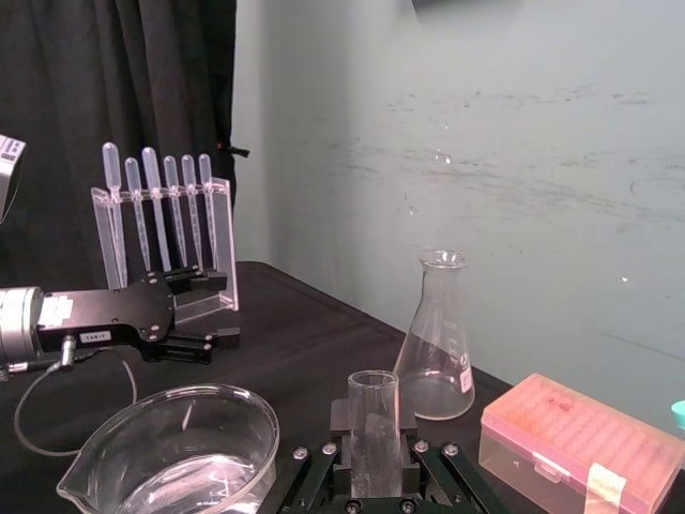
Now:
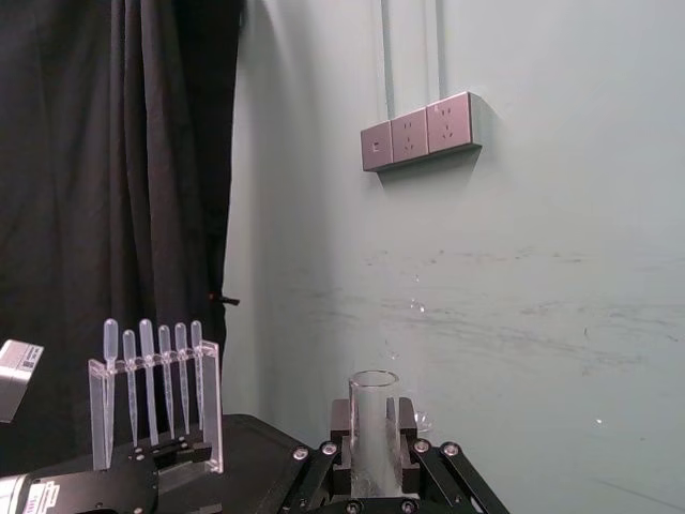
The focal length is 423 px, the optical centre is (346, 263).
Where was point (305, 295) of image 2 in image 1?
[320, 146]
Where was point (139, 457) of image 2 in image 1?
[152, 281]
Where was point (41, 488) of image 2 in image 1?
[54, 301]
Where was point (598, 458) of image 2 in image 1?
[615, 315]
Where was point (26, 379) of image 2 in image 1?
[7, 173]
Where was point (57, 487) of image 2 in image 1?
[70, 301]
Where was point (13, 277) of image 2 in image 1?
[3, 113]
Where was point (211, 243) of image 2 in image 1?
[216, 84]
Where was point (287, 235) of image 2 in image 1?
[300, 77]
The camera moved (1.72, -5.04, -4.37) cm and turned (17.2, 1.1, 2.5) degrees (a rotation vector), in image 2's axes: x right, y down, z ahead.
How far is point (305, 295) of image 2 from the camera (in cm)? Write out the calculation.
In image 1: (320, 146)
Lens distortion: small
With the camera's turn undone = (320, 146) rotated by (-17.2, -1.1, -2.5) degrees = (311, 277)
Disparity in y = 277 - 295 = -18 px
Pixels from centre = 277 - 263 = 14 px
Depth = (focal length * move down - pixels from centre * move ahead) / disparity = (423 * (-5.04) - 14 * (-4.37)) / (-18) = (-2131.92 - (-61.18)) / (-18) = -2070.74 / (-18) = 115.0 cm
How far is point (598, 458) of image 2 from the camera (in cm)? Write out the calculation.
In image 1: (615, 315)
Lens distortion: small
With the camera's turn undone = (615, 315) rotated by (-17.2, -1.1, -2.5) degrees = (630, 438)
Disparity in x = 630 - 598 = 32 px
Pixels from centre = 630 - 346 = 284 px
Depth = (focal length * move right - pixels from centre * move ahead) / disparity = (423 * 1.72 - 284 * (-4.37)) / 32 = (727.56 - (-1241.08)) / 32 = 1968.64 / 32 = 61.5 cm
